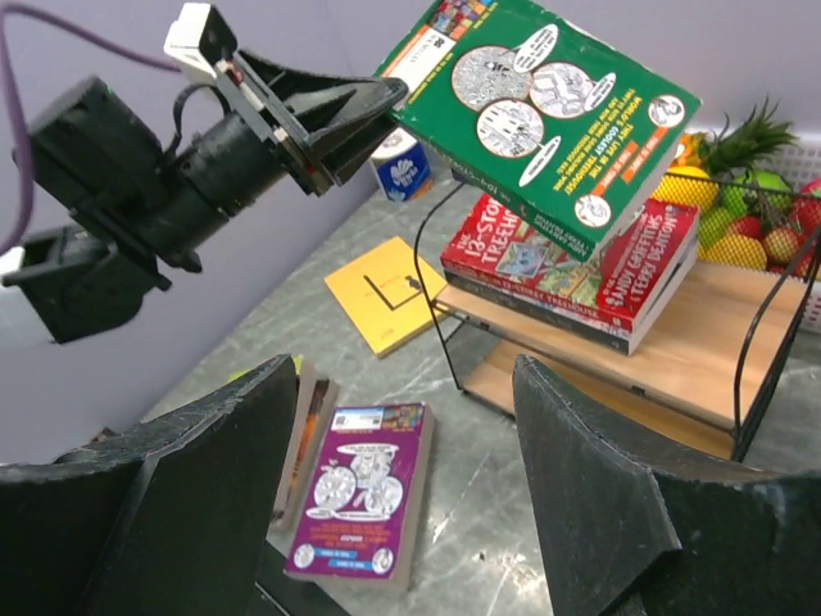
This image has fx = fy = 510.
Query: Would panning the wrist camera slightly right bring the green book at <566, 128> nearer the image centre?
Result: Yes.
Query: Considering only the purple book at <363, 503> and the green book at <566, 128>, is the purple book at <363, 503> in the foreground or the background?
Result: The background.
Query: Would nudging the purple book at <363, 503> leftward in the camera's view give it more room from the green book at <566, 128>?
Result: Yes.
Query: Which has less clearance from the photo's bottom edge, the purple book at <363, 503> or the green book at <566, 128>?
Result: The purple book.
